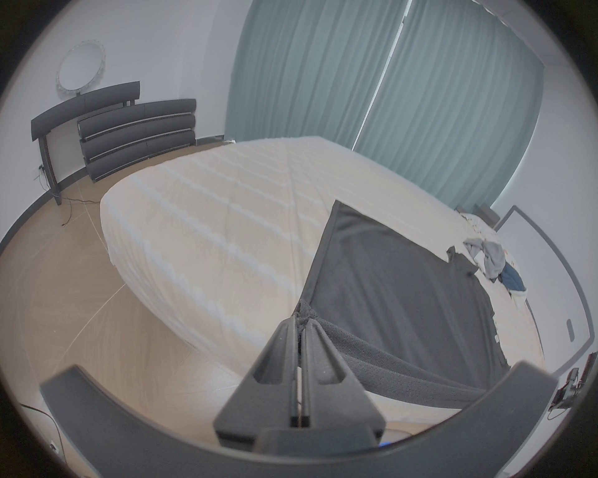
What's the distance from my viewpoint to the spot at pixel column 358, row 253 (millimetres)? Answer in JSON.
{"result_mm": 282}
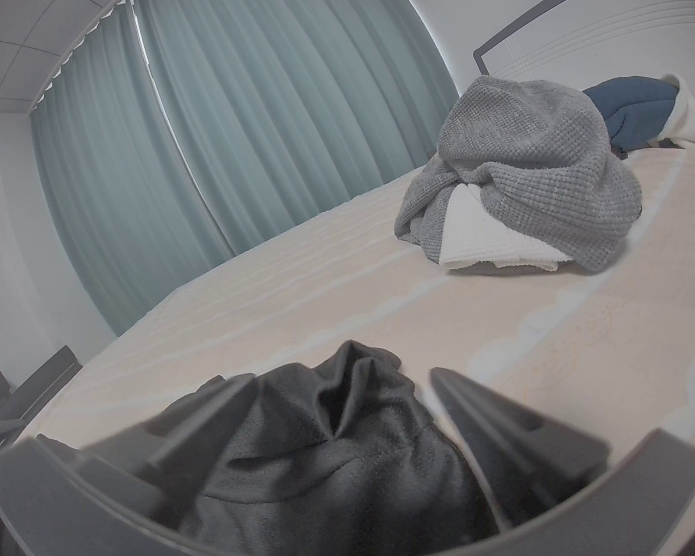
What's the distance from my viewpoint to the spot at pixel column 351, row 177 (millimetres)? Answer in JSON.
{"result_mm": 1196}
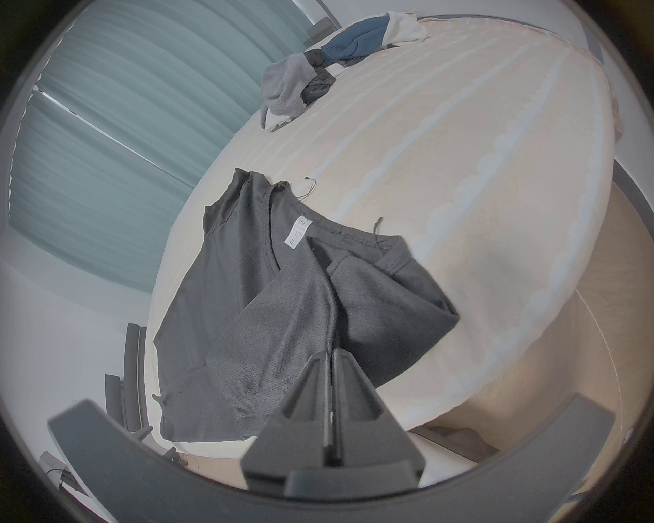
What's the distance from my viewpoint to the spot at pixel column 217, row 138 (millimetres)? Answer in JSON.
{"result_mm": 1071}
